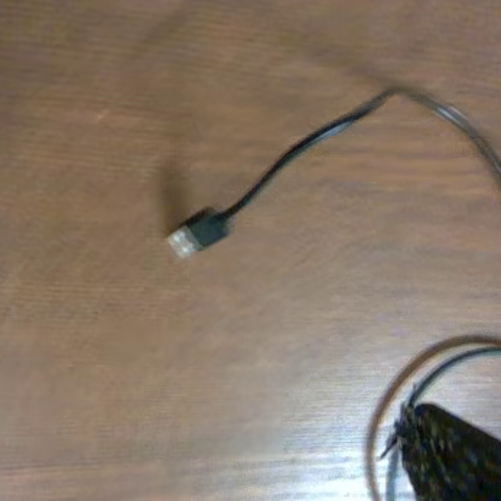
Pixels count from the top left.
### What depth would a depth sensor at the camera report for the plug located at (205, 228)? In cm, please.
19.8 cm.

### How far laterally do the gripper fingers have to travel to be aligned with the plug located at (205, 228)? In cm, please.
Right: 0.7 cm.

